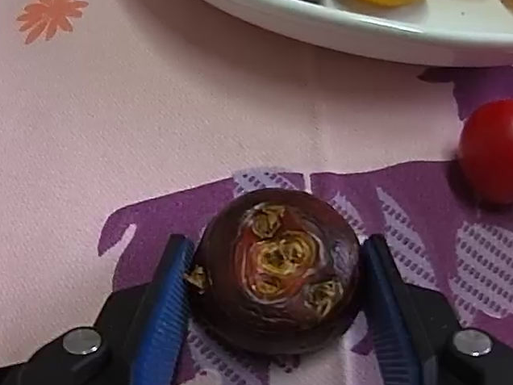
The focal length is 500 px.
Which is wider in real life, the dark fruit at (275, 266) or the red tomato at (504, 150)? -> The dark fruit.
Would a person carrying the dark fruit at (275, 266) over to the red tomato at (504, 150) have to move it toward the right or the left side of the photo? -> Right.
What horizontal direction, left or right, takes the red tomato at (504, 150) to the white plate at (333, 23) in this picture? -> Left.
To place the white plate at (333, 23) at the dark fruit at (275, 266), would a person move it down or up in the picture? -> Down.
